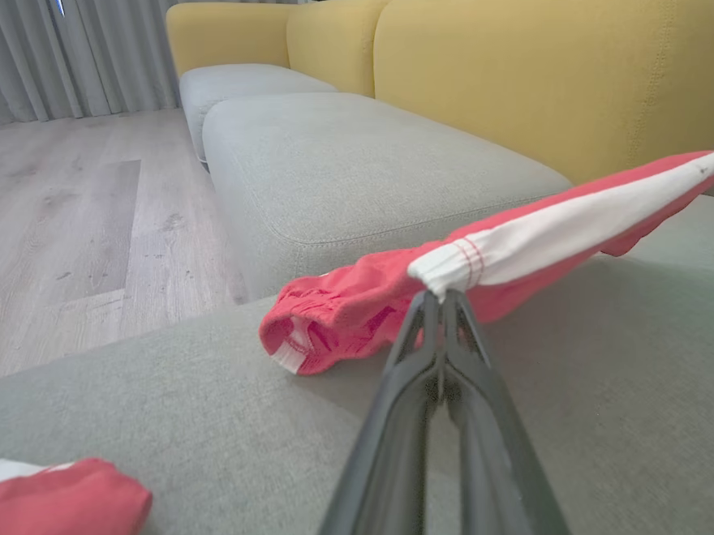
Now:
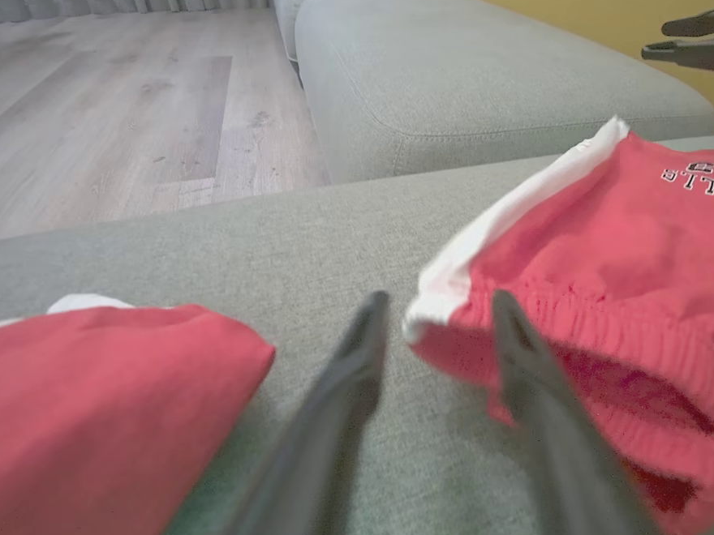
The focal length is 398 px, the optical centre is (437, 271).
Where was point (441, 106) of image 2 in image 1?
[334, 214]
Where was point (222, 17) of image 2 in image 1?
[130, 120]
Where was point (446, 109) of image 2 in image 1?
[338, 217]
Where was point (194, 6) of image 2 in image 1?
[99, 111]
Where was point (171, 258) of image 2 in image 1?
[71, 412]
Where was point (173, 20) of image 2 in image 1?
[76, 127]
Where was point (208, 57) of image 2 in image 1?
[115, 162]
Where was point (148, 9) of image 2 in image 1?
[48, 117]
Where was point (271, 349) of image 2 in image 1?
[148, 493]
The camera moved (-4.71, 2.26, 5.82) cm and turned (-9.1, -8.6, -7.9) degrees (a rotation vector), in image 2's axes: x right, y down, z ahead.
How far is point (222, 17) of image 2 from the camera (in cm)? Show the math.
In image 1: (130, 120)
Lens distortion: too large to triangulate
Depth by eye ≈ 241.8 cm
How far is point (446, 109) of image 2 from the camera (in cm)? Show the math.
In image 1: (338, 217)
Lens distortion: small
Corrected for the turn = (338, 217) rotated by (9.1, 8.6, 7.9) degrees = (410, 144)
Disparity in x = 410 - 446 = -36 px
Pixels from centre = 410 - 437 = -27 px
Depth = (focal length · move right - pixels from centre · move ahead) / disparity = (398 · (-4.71) - (-27) · 5.82) / (-36) = (-1874.58 - (-157.14)) / (-36) = -1717.44 / (-36) = 47.7 cm
